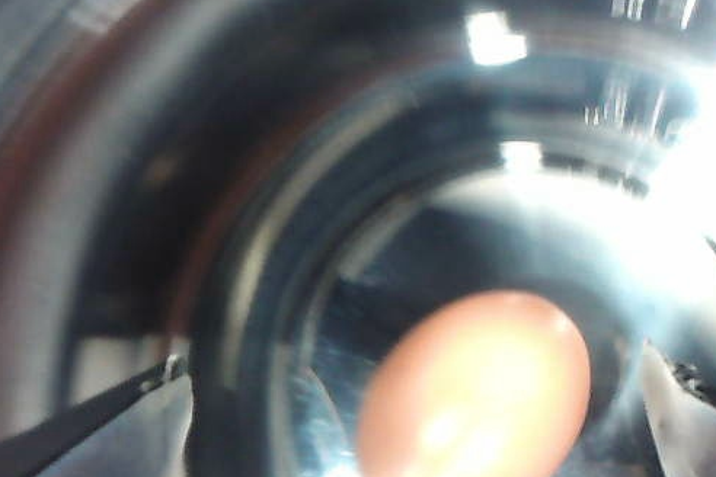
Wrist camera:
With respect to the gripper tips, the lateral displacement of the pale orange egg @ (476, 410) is 1.1 cm right.
